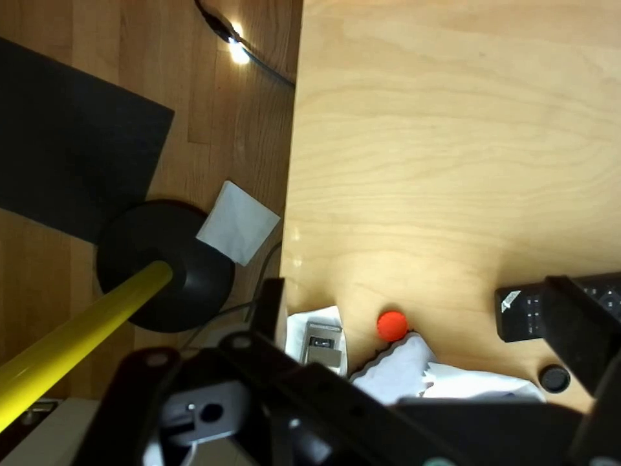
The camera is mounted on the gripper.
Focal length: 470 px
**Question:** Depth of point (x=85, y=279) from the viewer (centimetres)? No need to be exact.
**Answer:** 127 centimetres.

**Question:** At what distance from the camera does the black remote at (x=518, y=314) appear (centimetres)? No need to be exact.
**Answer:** 46 centimetres.

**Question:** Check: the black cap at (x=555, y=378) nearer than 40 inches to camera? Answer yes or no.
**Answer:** Yes.

